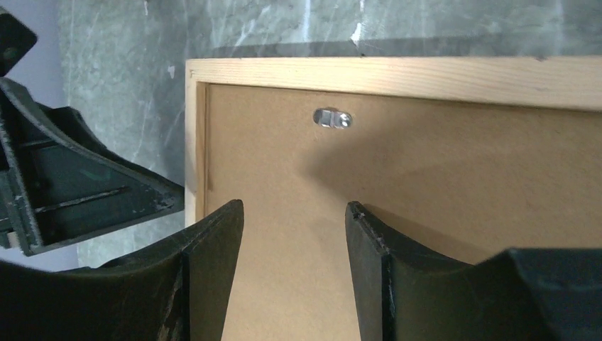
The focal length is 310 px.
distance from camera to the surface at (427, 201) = 130 millimetres
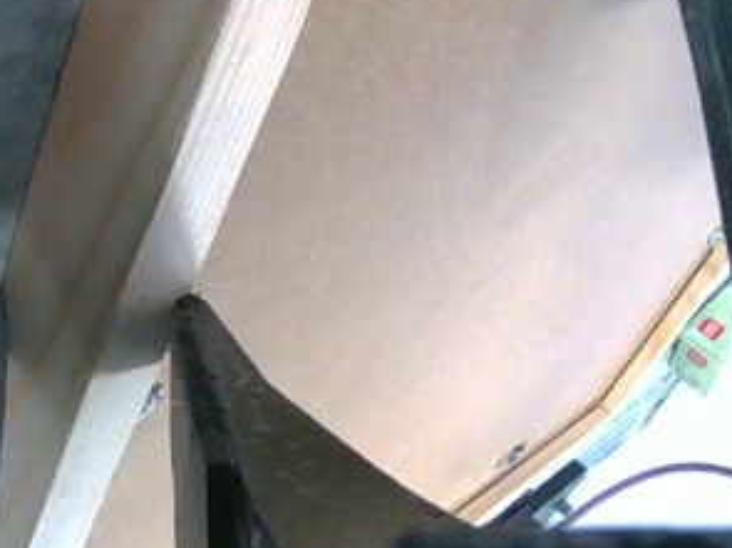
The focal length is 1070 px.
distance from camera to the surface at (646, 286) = 483 millimetres
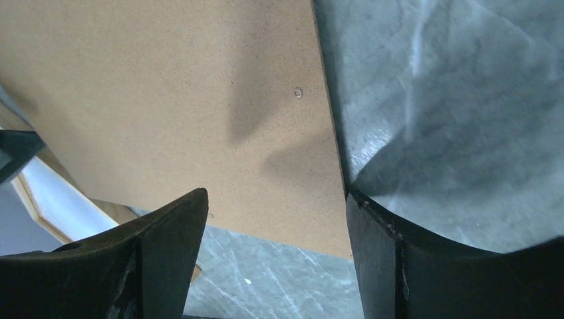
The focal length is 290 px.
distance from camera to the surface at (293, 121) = 138 millimetres
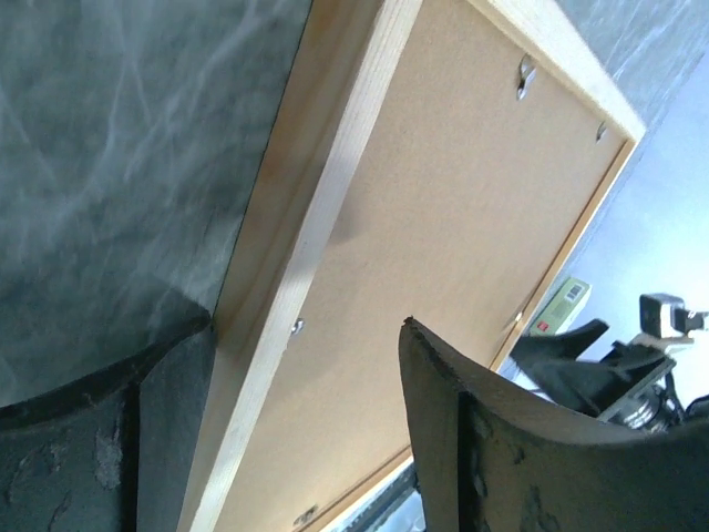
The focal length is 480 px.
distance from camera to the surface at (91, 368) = 120 millimetres
